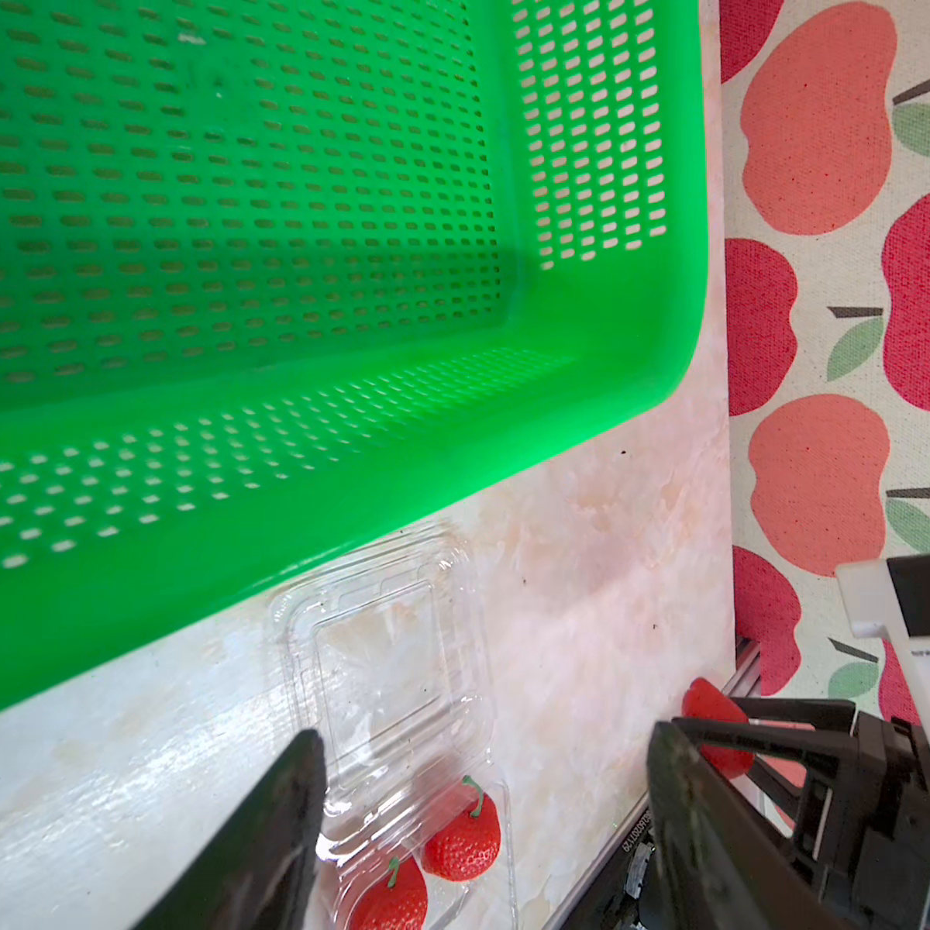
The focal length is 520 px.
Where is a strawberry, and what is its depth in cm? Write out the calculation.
Pixel: (459, 854)
Opposite edges: (448, 824), (498, 853)
Apparent size = √((498 − 448)² + (853 − 824)²) = 58 px
Real size ≈ 2.8 cm
Distance = focal length × real size / apparent size = 520 × 2.8 / 58 = 25.1 cm
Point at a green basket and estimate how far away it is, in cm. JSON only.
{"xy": [196, 279], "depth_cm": 18.0}
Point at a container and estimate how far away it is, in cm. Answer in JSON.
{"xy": [377, 621], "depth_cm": 24.5}
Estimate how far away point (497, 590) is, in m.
0.302
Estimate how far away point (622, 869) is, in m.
0.406
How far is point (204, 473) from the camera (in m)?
0.128
